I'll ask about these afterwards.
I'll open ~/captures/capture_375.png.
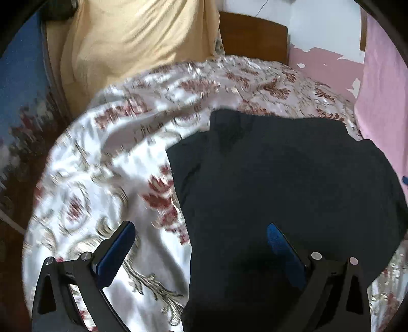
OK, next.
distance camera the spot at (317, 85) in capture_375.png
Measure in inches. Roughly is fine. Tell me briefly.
I'd say 28 in.
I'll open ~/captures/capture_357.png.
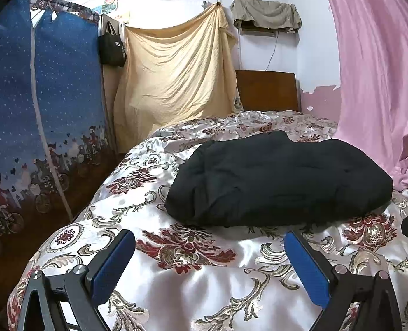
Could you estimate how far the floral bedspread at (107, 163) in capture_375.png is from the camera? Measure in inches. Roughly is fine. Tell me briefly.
Roughly 9 in from the viewpoint.
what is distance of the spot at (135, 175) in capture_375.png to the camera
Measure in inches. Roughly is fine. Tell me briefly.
Roughly 9 in.
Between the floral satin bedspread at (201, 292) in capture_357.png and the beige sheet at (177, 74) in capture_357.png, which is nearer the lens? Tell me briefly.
The floral satin bedspread is the nearer one.
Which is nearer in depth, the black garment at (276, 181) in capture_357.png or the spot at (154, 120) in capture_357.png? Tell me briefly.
Should be the black garment at (276, 181) in capture_357.png.
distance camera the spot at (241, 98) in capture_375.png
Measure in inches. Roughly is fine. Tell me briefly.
The spot at (241, 98) in capture_375.png sits about 18 in away.
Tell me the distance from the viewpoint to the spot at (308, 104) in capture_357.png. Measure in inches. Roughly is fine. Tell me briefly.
66 in.
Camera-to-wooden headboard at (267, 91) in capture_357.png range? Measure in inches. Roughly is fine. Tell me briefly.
That's 71 in.
